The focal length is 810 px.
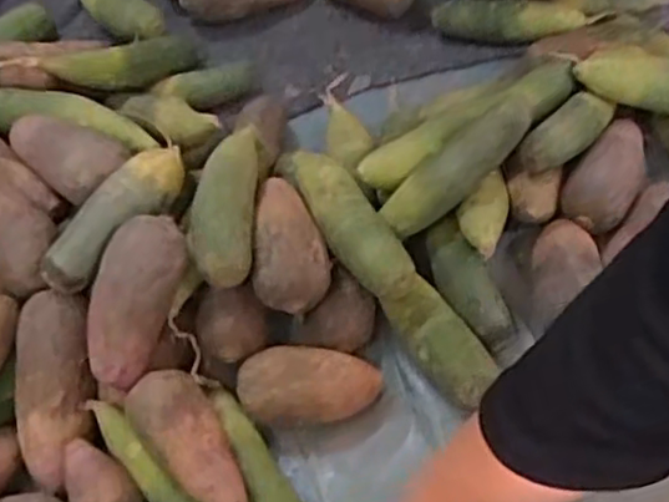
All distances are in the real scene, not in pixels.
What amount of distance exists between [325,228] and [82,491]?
0.33 meters

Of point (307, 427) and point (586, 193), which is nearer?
point (307, 427)

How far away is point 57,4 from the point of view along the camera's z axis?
1.19 meters

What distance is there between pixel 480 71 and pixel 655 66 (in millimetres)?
246

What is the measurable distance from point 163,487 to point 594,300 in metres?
0.48

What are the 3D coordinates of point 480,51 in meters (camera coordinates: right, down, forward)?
(0.198, -0.269, 1.090)

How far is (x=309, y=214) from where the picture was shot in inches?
32.53

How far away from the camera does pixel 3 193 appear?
831 millimetres

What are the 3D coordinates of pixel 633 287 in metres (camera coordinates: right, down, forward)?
(0.125, 0.015, 0.328)

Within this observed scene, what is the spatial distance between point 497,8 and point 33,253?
66.4 cm

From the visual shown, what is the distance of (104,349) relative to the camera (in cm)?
75.7

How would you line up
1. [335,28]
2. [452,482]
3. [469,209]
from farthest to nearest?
[335,28] > [469,209] > [452,482]

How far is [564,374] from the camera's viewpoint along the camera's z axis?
0.36 metres

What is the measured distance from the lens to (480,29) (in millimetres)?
1086

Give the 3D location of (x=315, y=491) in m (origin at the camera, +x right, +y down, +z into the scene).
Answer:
(-0.017, 0.225, 0.753)

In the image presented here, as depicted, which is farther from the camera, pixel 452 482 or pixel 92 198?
pixel 92 198

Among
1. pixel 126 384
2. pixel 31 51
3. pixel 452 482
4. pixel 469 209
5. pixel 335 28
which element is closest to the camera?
pixel 452 482

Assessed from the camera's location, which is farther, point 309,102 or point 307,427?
point 309,102

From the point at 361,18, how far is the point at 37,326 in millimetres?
651

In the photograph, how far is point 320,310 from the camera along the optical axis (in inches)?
31.44

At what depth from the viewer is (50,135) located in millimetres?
851

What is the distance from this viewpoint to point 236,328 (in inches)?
30.83
